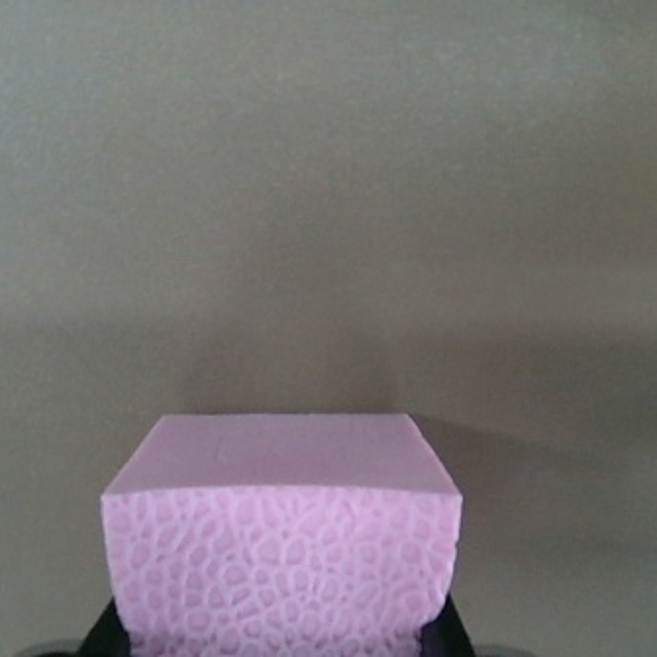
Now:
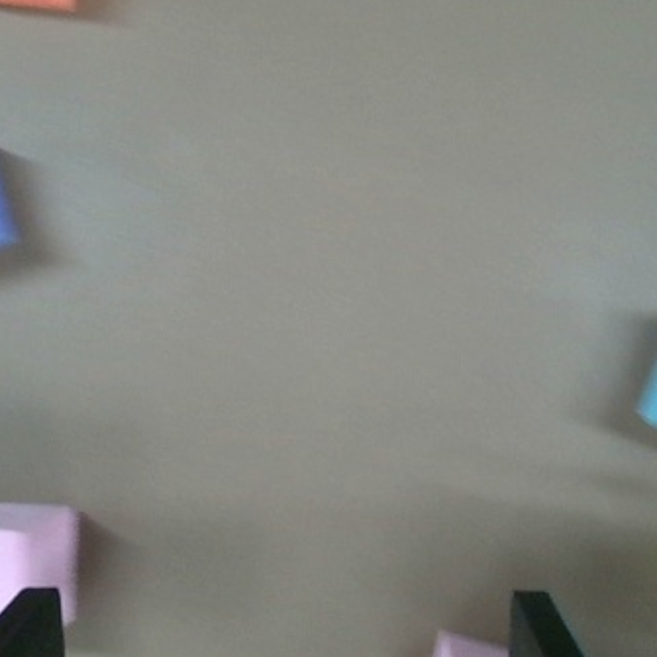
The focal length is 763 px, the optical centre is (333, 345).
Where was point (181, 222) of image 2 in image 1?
out of view
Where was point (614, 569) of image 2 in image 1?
[549, 180]
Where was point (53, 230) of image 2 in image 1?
out of view
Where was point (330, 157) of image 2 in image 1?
out of view
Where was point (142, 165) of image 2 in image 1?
out of view
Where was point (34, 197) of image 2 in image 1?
out of view
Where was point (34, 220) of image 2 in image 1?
out of view
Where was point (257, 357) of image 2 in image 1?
out of view
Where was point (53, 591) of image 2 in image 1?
on the gripper
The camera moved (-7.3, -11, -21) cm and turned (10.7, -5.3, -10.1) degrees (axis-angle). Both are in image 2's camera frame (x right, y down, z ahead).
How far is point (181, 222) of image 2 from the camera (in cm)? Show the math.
In image 1: out of view, so can't triangulate
Estimated depth ≈ 40.9 cm
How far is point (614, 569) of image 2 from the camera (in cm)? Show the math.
In image 1: (549, 180)
Lens distortion: small
Without the rotation = (549, 180) rotated by (-10.7, 5.3, 10.1) degrees = (636, 368)
Disparity in y = 368 - 569 = -201 px
Pixels from centre = 368 - 345 = 23 px
Depth = (focal length * move down - pixels from centre * move ahead) / disparity = (763 * (-11) - 23 * (-21)) / (-201) = (-8393 - (-483)) / (-201) = -7910 / (-201) = 39.4 cm
